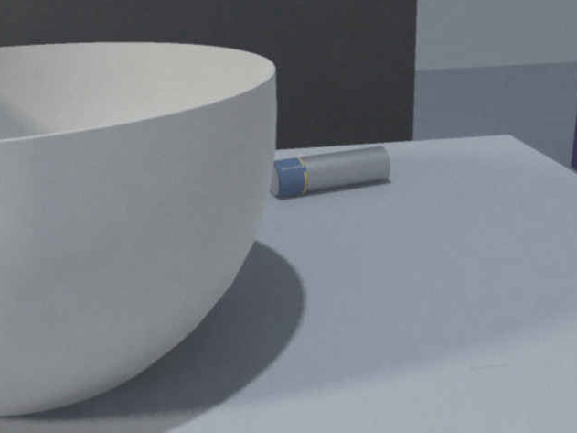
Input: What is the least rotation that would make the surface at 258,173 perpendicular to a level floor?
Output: 5°
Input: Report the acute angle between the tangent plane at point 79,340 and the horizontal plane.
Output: 62°
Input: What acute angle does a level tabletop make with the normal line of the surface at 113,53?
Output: 0°
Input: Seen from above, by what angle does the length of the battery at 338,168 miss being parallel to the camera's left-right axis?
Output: 21°
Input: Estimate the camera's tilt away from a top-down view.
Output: 69°
